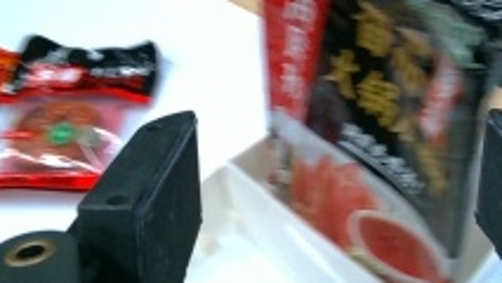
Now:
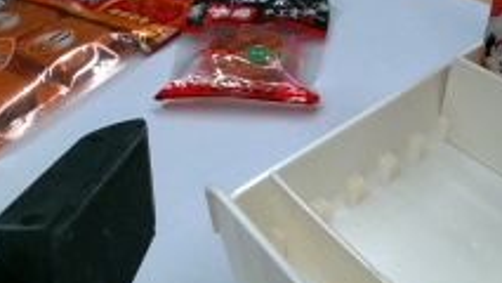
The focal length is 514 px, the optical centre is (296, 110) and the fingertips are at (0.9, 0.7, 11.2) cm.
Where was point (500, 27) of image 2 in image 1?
[275, 122]
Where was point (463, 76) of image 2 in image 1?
[236, 180]
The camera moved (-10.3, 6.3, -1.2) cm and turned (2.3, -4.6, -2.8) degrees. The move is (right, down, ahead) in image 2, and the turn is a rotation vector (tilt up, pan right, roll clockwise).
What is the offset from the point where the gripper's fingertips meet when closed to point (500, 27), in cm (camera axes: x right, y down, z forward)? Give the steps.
Same point in image 1: (275, 122)
Lens distortion: small
With the camera's turn undone = (275, 122) rotated by (-2.3, 4.6, 2.8) degrees = (315, 143)
Parallax in x = 315 − 500 = -185 px
Pixels from centre = 315 − 296 = 19 px
Depth = (focal length × move right − pixels from centre × move ahead) / parallax = (514 × (-10.3) − 19 × (-1.2)) / (-185) = (-5294.2 − (-22.8)) / (-185) = -5271.4 / (-185) = 28.5 cm
Right of the camera = (x − centre x) × depth / focal length = (500 − 296) × 28.5 / 514 = 11.3 cm
Down from the camera = (y − centre y) × depth / focal length = (27 − 110) × 28.5 / 514 = -4.6 cm
Offset = (right, down, depth) − fingertips = (11.3, -4.6, 28.5) − (0.9, 0.7, 11.2) = (10.4, -5.3, 17.3) cm
Between the fingers? no
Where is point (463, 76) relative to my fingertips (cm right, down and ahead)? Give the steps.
Same point in image 1: (236, 180)
Lens distortion: small
With the camera's turn undone = (236, 180) rotated by (-2.3, 4.6, 2.8) degrees = (273, 199)
Parallax in x = 273 − 463 = -190 px
Pixels from centre = 273 − 296 = -23 px
Depth = (focal length × move right − pixels from centre × move ahead) / parallax = (514 × (-10.3) − (-23) × (-1.2)) / (-190) = (-5294.2 − 27.6) / (-190) = -5321.8 / (-190) = 28.0 cm
Right of the camera = (x − centre x) × depth / focal length = (463 − 296) × 28.0 / 514 = 9.1 cm
Down from the camera = (y − centre y) × depth / focal length = (76 − 110) × 28.0 / 514 = -1.9 cm
Offset = (right, down, depth) − fingertips = (9.1, -1.9, 28.0) − (0.9, 0.7, 11.2) = (8.2, -2.6, 16.8) cm
Between the fingers? no
